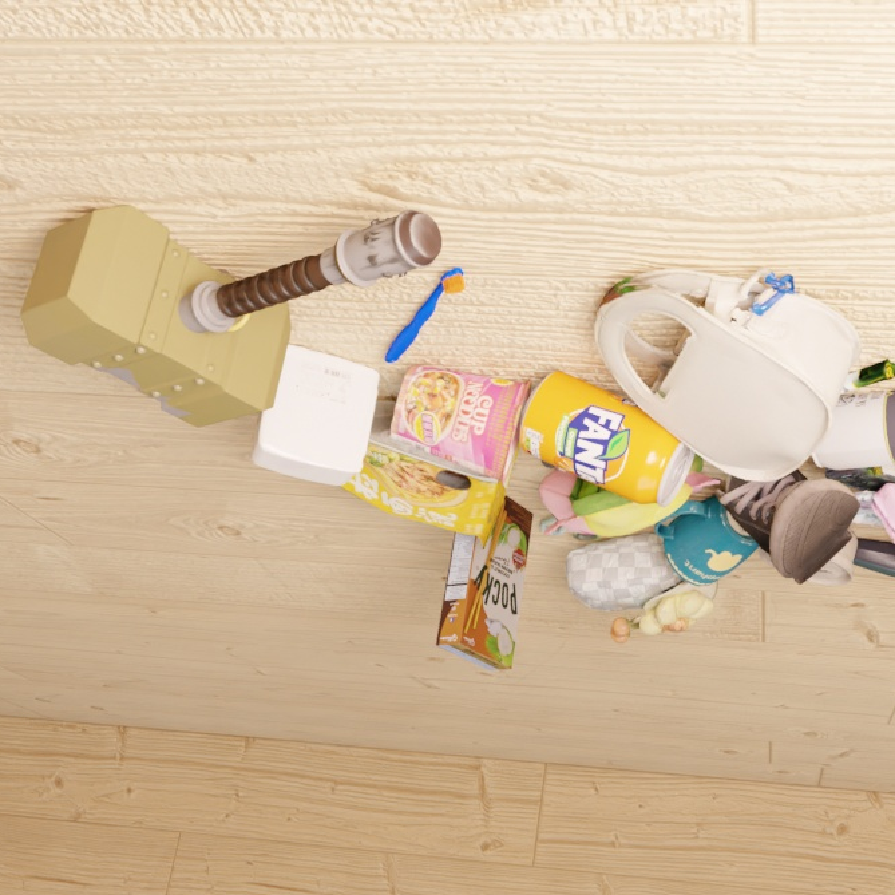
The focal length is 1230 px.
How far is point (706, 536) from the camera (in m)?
1.265
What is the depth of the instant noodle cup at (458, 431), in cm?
110.4
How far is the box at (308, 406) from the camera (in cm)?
111.8
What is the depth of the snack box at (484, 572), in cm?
136.4
